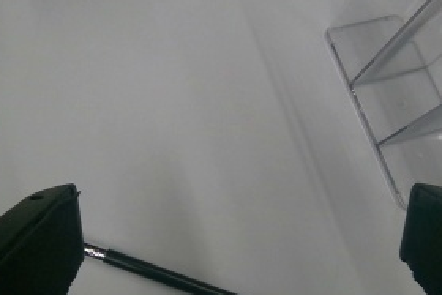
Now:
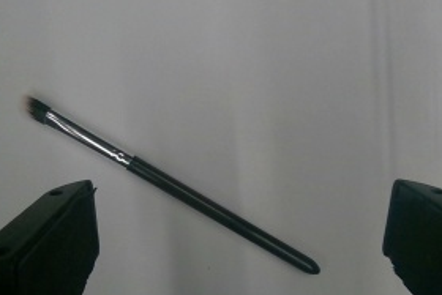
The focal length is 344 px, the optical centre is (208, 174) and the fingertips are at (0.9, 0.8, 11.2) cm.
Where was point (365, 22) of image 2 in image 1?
[277, 108]
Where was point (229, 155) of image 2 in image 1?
[193, 231]
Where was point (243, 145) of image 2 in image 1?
[204, 221]
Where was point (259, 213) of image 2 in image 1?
[232, 279]
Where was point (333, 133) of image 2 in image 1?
[277, 196]
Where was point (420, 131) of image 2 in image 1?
[348, 180]
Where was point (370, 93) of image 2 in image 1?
[297, 158]
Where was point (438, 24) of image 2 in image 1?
[332, 99]
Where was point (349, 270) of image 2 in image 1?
out of view
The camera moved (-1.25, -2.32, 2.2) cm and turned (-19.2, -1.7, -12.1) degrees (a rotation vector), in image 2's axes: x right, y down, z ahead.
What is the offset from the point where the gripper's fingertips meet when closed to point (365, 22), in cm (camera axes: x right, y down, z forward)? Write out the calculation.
In image 1: (277, 108)
Lens distortion: small
Corrected for the turn = (277, 108) rotated by (19.2, 1.7, 12.1) degrees = (324, -5)
Disparity in x = 324 - 365 = -41 px
Pixels from centre = 324 - 208 = 116 px
Depth = (focal length · move right - pixels from centre · move ahead) / disparity = (344 · (-1.25) - 116 · 2.2) / (-41) = (-430 - 255.2) / (-41) = -685.2 / (-41) = 16.7 cm
Right of the camera = (x - centre x) · depth / focal length = (365 - 208) · 16.7 / 344 = 7.6 cm
Down from the camera = (y - centre y) · depth / focal length = (22 - 174) · 16.7 / 344 = -7.4 cm
From the fingertips = (right, down, depth) - fingertips = (7.6, -7.4, 16.7) - (0.9, 0.8, 11.2) = (6.7, -8.2, 5.5) cm
Between the fingers? no
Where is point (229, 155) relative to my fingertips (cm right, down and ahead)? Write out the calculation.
In image 1: (193, 231)
Lens distortion: small
Corrected for the turn = (193, 231) rotated by (19.2, 1.7, 12.1) degrees = (204, 112)
Disparity in y = 112 - 155 = -43 px
Pixels from centre = 112 - 174 = -62 px
Depth = (focal length · move down - pixels from centre · move ahead) / disparity = (344 · (-2.32) - (-62) · 2.2) / (-43) = (-798.08 - (-136.4)) / (-43) = -661.68 / (-43) = 15.4 cm
Right of the camera = (x - centre x) · depth / focal length = (229 - 208) · 15.4 / 344 = 0.9 cm
Down from the camera = (y - centre y) · depth / focal length = (155 - 174) · 15.4 / 344 = -0.9 cm
From the fingertips = (right, down, depth) - fingertips = (0.9, -0.9, 15.4) - (0.9, 0.8, 11.2) = (0.0, -1.7, 4.2) cm
Between the fingers? no
